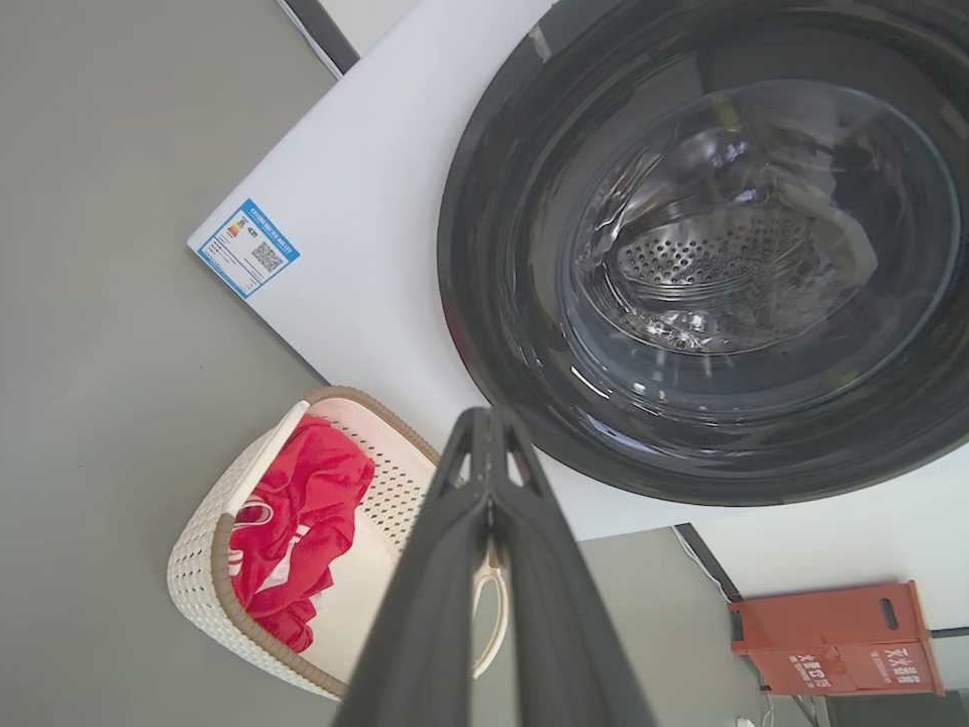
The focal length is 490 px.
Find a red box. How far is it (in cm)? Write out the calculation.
Location: (836, 640)
Edges: (735, 652), (929, 637)
Apparent size = √((929 − 735)² + (652 − 637)²) = 195 px
Real size ≈ 45.1 cm
Distance = focal length × real size / apparent size = 490 × 45.1 / 195 = 113.3 cm
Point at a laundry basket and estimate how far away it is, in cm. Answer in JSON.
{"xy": [200, 569], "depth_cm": 35.7}
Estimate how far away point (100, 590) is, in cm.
39.3
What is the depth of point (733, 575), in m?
1.358
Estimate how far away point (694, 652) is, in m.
1.164
